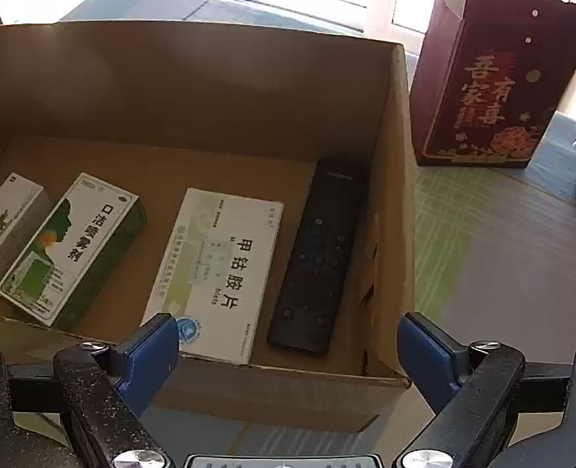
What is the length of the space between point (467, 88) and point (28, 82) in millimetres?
341

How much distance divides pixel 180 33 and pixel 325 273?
19.0cm

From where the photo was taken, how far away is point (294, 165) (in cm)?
39.2

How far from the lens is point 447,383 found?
99 millimetres

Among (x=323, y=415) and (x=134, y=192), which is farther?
(x=134, y=192)

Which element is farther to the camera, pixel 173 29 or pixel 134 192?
pixel 134 192

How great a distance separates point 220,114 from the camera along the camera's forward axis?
1.180ft

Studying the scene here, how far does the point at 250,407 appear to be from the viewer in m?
0.255

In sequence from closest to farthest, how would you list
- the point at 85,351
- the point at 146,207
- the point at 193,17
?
the point at 85,351, the point at 146,207, the point at 193,17

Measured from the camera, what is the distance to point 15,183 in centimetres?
34.8

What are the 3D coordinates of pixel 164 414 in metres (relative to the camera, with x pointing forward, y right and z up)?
(0.292, -0.078, -0.116)

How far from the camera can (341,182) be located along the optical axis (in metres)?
0.370

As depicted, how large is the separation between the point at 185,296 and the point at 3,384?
23.5 cm

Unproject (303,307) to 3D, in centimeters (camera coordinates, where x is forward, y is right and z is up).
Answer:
(31.9, 1.0, -4.8)

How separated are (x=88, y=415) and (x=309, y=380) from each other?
124mm

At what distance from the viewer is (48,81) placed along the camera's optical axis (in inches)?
13.56

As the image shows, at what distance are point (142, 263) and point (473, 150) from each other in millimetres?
275

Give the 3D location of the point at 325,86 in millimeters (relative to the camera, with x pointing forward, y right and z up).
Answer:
(326, 26, 101)

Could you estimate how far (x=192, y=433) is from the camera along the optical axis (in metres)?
0.286

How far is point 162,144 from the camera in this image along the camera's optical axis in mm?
398

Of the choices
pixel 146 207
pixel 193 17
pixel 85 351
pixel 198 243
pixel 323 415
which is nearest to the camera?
pixel 85 351

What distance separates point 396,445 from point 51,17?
49.13 inches

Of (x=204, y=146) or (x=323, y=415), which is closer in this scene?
(x=323, y=415)
